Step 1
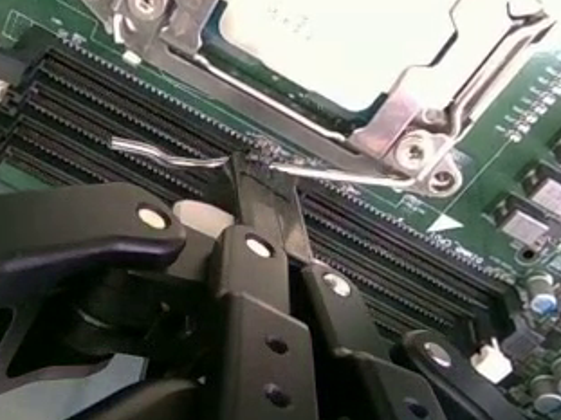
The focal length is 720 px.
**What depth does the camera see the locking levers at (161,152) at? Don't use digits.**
Eighteen centimetres

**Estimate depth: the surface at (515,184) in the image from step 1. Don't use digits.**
Eighteen centimetres

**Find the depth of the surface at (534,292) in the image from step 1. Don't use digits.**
Nineteen centimetres

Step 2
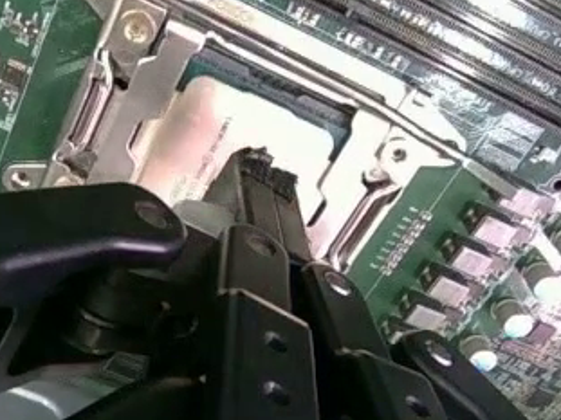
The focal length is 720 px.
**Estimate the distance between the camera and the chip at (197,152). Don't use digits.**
Seventeen centimetres

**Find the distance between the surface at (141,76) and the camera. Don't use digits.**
Sixteen centimetres

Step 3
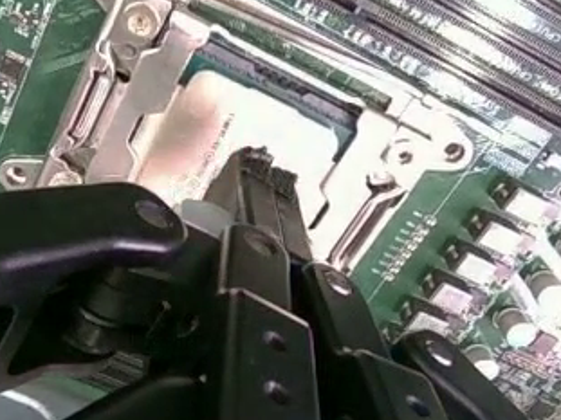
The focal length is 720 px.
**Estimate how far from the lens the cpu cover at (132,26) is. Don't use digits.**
Sixteen centimetres

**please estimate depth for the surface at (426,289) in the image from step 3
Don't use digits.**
Twenty centimetres

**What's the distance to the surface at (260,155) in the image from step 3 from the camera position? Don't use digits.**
Sixteen centimetres

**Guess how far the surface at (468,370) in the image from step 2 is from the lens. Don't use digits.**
Thirteen centimetres

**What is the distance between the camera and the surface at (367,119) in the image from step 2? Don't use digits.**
Seventeen centimetres

